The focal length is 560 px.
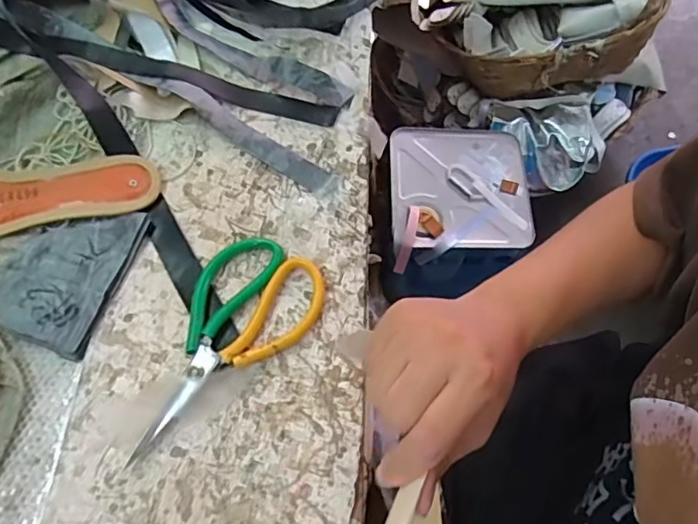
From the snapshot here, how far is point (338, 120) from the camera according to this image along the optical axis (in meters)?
0.566

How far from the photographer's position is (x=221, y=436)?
1.475ft

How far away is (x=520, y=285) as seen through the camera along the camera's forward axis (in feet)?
1.158

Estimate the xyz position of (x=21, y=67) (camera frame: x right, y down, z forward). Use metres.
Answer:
(-0.320, -0.197, 0.598)

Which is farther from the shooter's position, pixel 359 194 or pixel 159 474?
pixel 359 194

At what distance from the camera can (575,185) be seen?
1161mm

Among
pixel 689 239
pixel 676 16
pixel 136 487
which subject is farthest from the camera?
pixel 676 16

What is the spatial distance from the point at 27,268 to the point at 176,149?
6.28 inches

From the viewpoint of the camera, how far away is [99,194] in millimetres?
540

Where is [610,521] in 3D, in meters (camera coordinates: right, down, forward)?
(0.180, 0.176, 0.374)

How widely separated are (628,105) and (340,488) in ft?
3.929

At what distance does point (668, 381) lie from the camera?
11.77 inches

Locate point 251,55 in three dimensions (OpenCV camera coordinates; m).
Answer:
(-0.103, -0.226, 0.612)

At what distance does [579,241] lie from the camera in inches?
14.96

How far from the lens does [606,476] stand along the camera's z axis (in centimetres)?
40.4

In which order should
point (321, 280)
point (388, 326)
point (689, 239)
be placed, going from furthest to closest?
point (321, 280) > point (689, 239) > point (388, 326)

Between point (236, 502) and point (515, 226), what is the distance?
707 mm

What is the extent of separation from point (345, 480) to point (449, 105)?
94.3 cm

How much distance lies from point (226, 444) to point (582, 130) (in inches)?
39.50

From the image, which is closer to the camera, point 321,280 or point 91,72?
point 321,280

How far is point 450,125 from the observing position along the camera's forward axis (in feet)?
4.012

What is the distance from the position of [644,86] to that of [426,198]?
667 millimetres

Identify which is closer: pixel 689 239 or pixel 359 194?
pixel 689 239
